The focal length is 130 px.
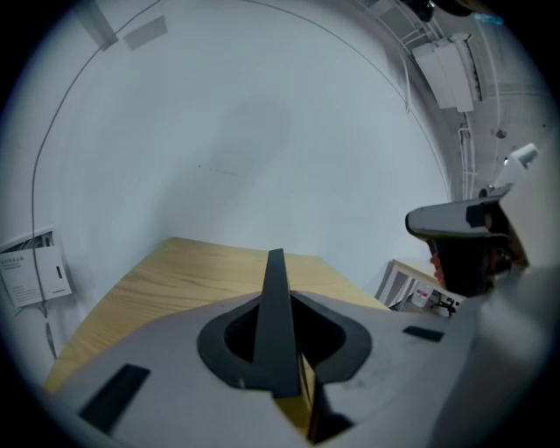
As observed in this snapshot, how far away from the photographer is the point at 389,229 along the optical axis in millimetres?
763

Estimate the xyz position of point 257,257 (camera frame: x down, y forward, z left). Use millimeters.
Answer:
(110, 418, 76)

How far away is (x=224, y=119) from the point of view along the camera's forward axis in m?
0.344

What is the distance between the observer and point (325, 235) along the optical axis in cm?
57.1

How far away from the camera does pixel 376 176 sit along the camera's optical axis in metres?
0.615

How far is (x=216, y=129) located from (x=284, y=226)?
0.412 meters

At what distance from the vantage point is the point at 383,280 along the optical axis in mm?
883

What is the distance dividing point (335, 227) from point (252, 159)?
0.448m

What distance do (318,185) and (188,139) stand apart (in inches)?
19.40

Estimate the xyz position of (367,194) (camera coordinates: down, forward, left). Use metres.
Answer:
(-0.156, 0.615, -0.458)

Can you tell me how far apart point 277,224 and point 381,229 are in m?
0.701

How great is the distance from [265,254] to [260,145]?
1.235 ft

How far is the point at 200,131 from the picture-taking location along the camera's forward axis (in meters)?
0.330

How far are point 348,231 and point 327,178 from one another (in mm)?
289

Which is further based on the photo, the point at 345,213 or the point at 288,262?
the point at 345,213

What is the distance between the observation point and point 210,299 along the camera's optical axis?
19.8 centimetres

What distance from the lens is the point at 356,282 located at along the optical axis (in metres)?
0.747

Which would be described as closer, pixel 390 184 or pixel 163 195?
pixel 163 195

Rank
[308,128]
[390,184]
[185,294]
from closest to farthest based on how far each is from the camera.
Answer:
1. [185,294]
2. [308,128]
3. [390,184]

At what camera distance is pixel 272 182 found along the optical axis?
0.445 meters

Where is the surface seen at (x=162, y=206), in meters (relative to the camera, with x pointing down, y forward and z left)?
(-0.056, 0.340, 0.383)

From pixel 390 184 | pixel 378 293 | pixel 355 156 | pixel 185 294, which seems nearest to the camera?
pixel 185 294
